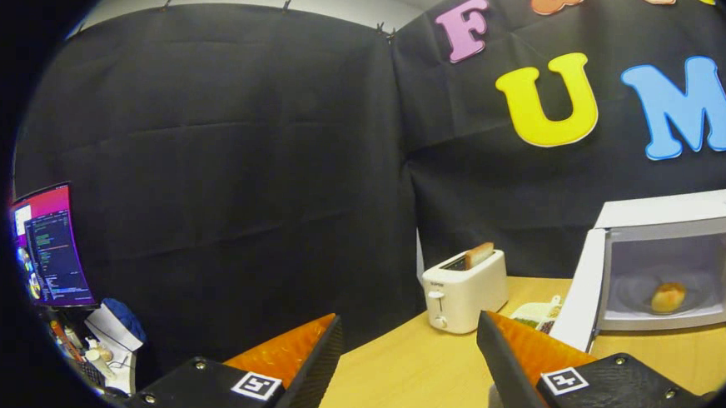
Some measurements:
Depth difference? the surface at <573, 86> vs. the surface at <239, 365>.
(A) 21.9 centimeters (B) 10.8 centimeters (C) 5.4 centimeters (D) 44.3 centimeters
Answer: (D)
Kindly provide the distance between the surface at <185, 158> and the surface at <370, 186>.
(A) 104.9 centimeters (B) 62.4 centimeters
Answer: (B)
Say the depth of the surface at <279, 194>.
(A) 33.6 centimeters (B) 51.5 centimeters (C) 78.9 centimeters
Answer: (C)
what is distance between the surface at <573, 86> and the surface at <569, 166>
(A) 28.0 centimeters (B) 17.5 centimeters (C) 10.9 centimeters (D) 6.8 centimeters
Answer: (A)
